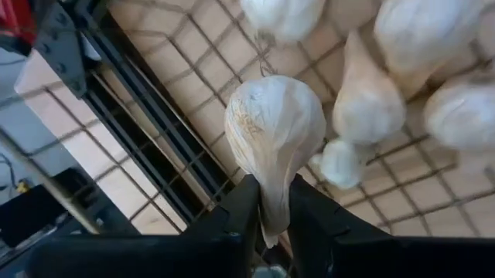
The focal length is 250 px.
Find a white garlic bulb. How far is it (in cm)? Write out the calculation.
Pixel: (368, 119)
Endpoints: (342, 85), (400, 95)
Size in the image = √((400 − 342)² + (95 − 85)²) = 59 px
Physical size ≈ 3.4 cm
Depth = focal length × physical size / size in the image = 250 × 3.4 / 59 = 14.4 cm
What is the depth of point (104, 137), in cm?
29.4
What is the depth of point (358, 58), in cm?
16.0
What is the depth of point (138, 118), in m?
0.258
